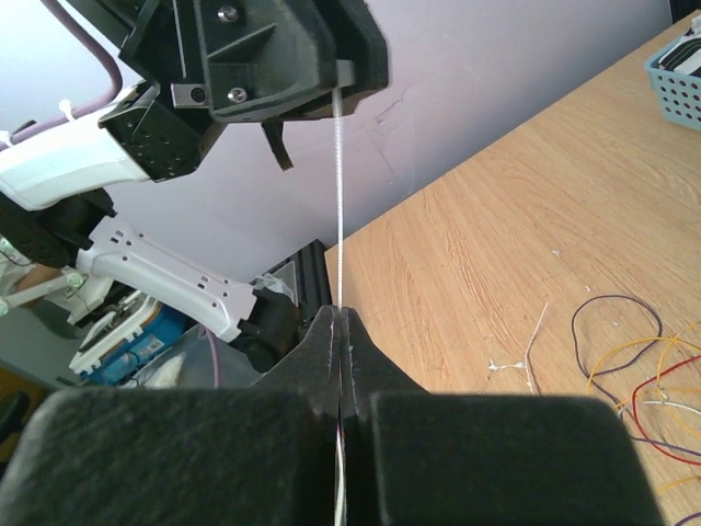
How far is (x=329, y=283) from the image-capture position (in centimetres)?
75.2

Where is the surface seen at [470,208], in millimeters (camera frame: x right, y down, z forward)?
(181, -87, 660)

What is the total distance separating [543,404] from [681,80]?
60.2 centimetres

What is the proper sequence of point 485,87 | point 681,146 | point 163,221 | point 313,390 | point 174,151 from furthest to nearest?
1. point 163,221
2. point 485,87
3. point 681,146
4. point 174,151
5. point 313,390

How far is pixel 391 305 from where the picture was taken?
2.047ft

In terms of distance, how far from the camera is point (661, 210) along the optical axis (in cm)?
47.0

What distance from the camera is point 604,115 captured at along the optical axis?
622mm

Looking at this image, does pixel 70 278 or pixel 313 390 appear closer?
pixel 313 390

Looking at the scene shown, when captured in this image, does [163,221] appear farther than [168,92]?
Yes

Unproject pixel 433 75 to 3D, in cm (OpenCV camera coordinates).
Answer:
(13.5, -31.9, 71.7)

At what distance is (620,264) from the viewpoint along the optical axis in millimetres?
457

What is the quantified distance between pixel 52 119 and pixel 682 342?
563mm

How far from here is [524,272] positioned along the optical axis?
52.4 cm

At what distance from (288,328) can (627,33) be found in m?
0.743

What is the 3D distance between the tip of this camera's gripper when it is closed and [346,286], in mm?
567

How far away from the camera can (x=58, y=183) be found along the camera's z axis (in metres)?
0.373

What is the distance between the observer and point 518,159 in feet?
2.201

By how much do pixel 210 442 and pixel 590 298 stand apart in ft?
1.630

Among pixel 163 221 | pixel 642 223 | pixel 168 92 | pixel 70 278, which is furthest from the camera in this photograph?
pixel 70 278

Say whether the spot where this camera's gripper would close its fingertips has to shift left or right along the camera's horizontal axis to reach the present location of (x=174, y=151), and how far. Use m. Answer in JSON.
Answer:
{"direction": "left", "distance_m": 0.119}

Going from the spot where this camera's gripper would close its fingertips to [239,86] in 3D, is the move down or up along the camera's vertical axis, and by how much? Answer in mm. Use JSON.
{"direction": "up", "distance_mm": 87}

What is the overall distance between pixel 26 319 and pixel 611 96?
1972mm

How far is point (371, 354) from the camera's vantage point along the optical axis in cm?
9.9

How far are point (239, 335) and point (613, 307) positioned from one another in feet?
1.352

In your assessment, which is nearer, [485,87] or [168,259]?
[168,259]

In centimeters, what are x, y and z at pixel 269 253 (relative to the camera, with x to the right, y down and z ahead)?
(-16.7, -2.4, 87.2)

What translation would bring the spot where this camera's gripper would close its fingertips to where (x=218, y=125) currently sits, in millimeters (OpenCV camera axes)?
(-88, -115, 149)
